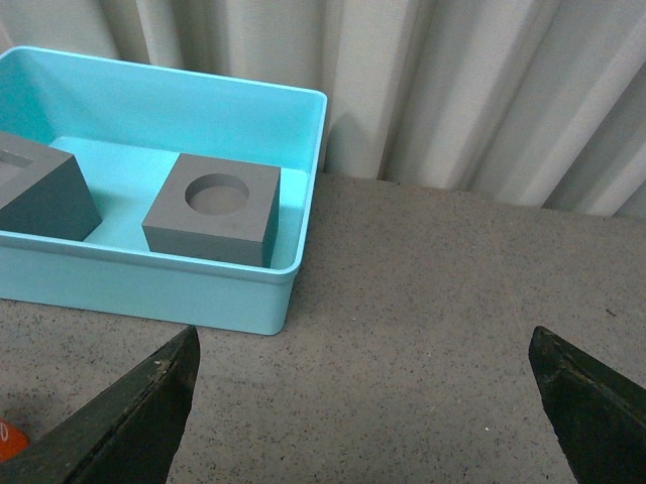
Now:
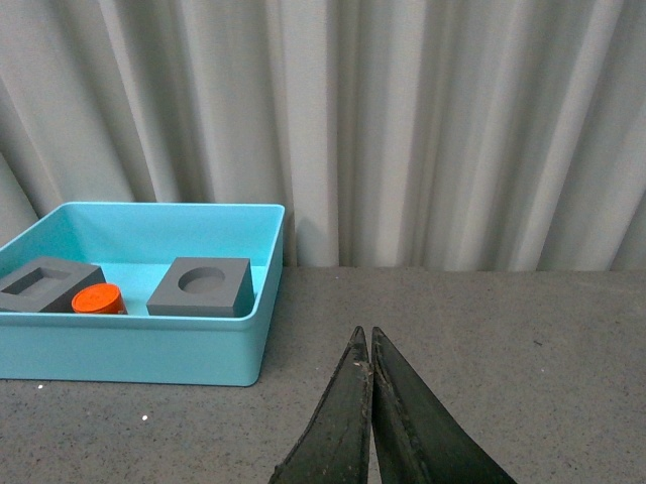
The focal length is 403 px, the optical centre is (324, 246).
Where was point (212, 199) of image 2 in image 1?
[227, 69]
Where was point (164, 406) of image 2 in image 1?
hidden
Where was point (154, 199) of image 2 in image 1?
[147, 58]
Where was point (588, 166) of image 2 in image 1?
out of view
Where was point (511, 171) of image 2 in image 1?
[629, 88]
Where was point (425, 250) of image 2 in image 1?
[482, 171]
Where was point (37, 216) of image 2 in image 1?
out of view
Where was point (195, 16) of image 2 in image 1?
out of view
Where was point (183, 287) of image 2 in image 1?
[190, 201]
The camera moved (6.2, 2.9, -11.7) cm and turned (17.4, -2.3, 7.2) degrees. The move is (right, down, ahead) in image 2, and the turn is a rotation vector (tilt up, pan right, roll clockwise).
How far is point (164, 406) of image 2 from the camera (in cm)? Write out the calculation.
In image 1: hidden, so can't triangulate
Depth by eye ≈ 39.3 cm
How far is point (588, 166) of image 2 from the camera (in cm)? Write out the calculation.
In image 1: out of view, so can't triangulate
Depth by eye ≈ 55.7 cm
